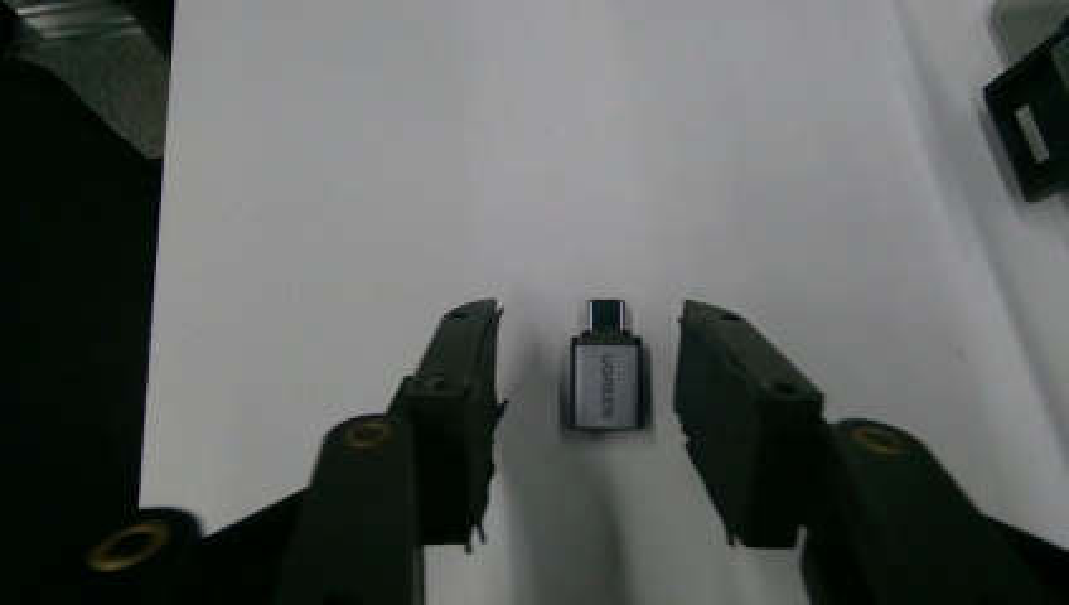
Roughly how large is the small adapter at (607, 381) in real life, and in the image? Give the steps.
Physical span ≈ 2.6 cm
Edge pixels: (607, 301), (607, 429)
Span in pixels = 429 - 301 = 128 px
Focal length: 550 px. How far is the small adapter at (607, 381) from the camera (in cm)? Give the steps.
Distance from the camera = focal length × physical span / span in pixels = 550 × 2.6 / 128 = 11.2 cm
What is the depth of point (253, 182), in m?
0.135
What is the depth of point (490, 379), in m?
0.088
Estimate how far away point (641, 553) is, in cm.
10.4
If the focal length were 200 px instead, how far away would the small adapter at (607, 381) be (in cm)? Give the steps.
Distance from the camera = focal length × physical span / span in pixels = 200 × 2.6 / 128 = 4.1 cm
